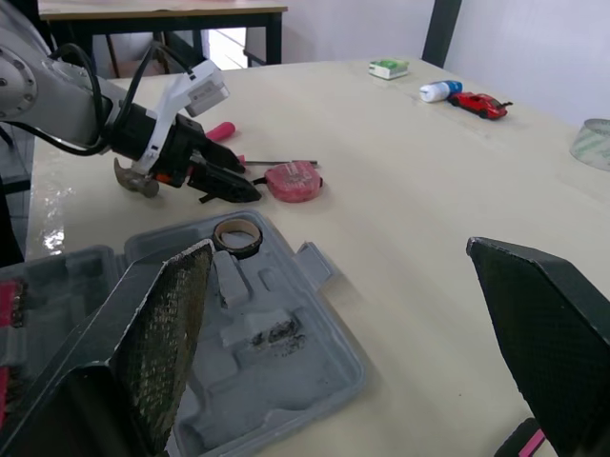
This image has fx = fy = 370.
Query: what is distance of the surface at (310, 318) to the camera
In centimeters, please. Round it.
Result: 27cm
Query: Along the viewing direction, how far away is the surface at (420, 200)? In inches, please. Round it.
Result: 17in
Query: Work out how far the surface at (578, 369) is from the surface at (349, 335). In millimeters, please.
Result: 223mm
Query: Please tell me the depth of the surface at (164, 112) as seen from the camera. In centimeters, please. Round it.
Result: 32cm
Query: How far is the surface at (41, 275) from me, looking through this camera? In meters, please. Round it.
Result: 0.28m
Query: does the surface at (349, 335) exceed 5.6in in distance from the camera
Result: Yes
